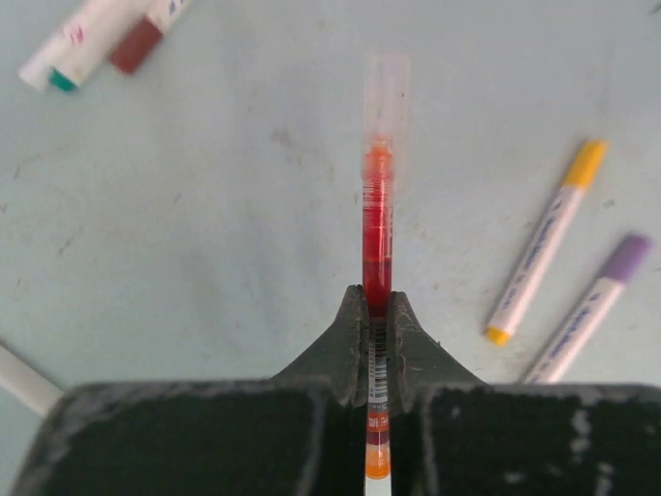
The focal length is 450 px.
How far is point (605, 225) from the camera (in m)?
0.24
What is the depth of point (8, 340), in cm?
21.6
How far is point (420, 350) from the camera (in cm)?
9.5
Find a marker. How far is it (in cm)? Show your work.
Location: (552, 229)
Opposite edges: (494, 342), (597, 141)
Size in the image = sqrt((597 - 494)^2 + (342 - 141)^2) = 226 px
True size: about 12.2 cm
Depth = focal length * true size / size in the image = 450 * 12.2 / 226 = 24.3 cm
